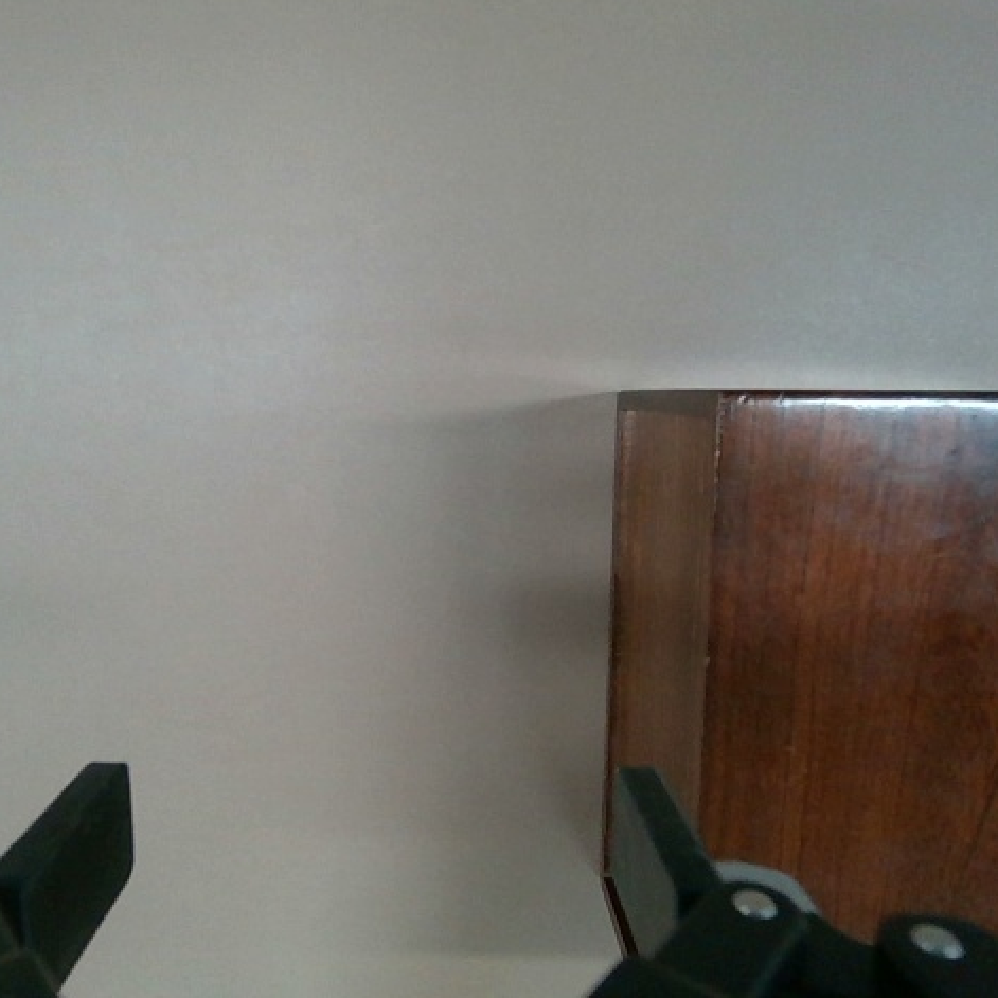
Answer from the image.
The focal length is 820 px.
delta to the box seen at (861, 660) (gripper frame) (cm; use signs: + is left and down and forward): [-19.4, 2.1, 17.8]
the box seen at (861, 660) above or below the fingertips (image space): above
